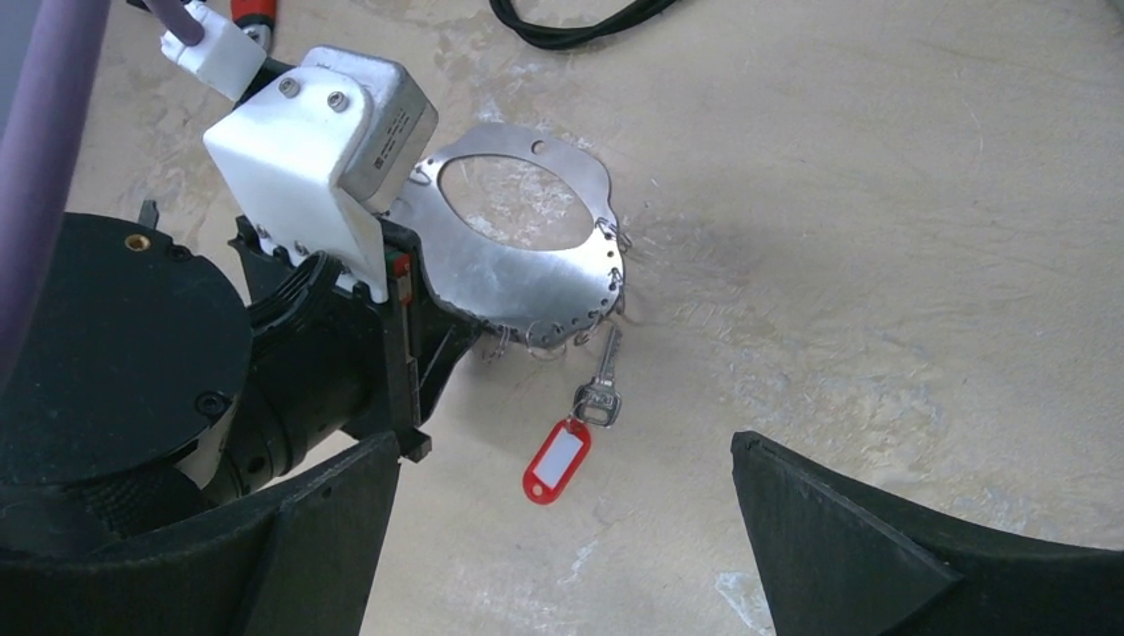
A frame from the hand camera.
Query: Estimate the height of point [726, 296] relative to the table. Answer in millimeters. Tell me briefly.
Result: Measured up from the table, point [726, 296] is at 0 millimeters.
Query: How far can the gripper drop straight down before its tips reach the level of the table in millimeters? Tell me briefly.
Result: The fingertips are 148 millimeters off the table.
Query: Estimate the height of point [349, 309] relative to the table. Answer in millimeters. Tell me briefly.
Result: Measured up from the table, point [349, 309] is at 130 millimeters.
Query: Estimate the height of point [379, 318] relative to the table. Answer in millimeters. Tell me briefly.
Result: Point [379, 318] is 129 millimeters above the table.
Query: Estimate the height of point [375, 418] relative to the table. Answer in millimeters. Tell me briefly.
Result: Point [375, 418] is 97 millimeters above the table.
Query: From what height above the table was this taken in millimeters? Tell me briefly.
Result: The lens's height over the table is 288 millimeters.
